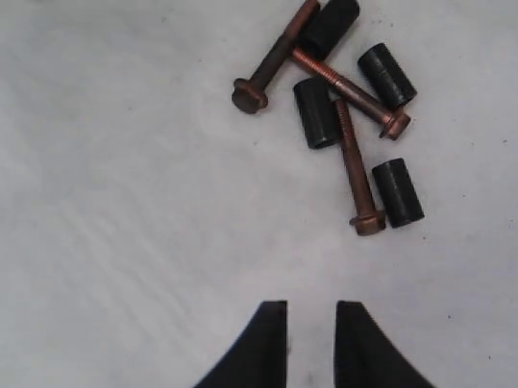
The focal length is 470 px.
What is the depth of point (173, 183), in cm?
25.0
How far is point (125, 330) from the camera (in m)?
0.228
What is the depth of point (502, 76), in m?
0.295
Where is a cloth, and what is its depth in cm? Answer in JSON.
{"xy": [116, 241], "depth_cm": 23.8}
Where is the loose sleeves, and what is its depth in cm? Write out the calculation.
Location: (396, 192)
Edge pixels: (385, 161), (408, 222)
Size in pixels = √((408 - 385)² + (222 - 161)²) = 65 px
Actual size ≈ 3.5 cm
Depth = focal length × actual size / size in pixels = 470 × 3.5 / 65 = 25.3 cm
